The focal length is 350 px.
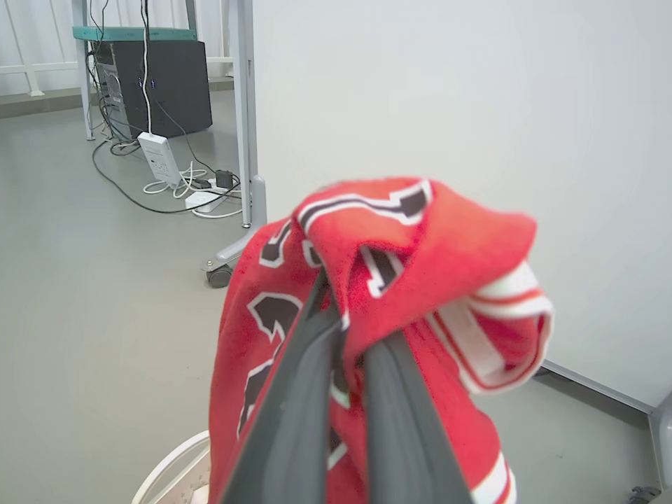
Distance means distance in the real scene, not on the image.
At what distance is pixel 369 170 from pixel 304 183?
0.184 metres

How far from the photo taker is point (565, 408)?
0.645m

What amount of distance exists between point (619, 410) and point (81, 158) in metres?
2.065

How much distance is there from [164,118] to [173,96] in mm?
117

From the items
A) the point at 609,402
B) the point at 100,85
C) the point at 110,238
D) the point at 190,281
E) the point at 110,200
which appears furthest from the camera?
the point at 100,85

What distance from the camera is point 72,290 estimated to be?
83.9 cm

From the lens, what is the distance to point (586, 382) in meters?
0.612

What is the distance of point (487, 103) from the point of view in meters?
0.518

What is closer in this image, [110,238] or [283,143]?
[283,143]

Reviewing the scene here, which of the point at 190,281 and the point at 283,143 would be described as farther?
the point at 190,281

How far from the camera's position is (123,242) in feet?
3.342

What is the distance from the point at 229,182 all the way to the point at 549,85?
3.726ft

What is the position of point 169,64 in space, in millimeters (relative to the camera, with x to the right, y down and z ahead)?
(-793, -892, 1628)

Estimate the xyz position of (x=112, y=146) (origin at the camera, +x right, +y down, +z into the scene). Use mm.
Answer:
(-1092, -514, 1688)

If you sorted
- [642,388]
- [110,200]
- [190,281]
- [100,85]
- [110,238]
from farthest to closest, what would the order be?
1. [100,85]
2. [110,200]
3. [110,238]
4. [190,281]
5. [642,388]

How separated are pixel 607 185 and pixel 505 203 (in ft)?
0.473

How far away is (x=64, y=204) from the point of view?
3.903ft

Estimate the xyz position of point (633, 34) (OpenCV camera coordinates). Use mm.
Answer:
(368, -270, 388)

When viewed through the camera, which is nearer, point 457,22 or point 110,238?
point 457,22

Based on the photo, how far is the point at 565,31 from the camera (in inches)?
16.78

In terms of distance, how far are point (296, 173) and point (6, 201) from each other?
1117 mm

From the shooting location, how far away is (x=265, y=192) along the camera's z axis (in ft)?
2.944

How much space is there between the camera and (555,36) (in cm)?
43.4
